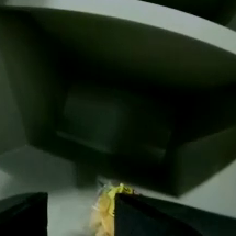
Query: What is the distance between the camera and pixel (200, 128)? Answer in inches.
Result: 13 in.
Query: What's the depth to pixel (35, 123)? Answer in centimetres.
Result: 31 cm.
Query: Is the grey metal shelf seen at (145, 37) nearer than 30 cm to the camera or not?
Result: Yes.
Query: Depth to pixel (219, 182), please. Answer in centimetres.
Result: 21 cm.
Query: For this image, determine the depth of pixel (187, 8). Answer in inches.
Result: 15 in.
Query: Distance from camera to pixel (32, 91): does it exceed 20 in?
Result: No.
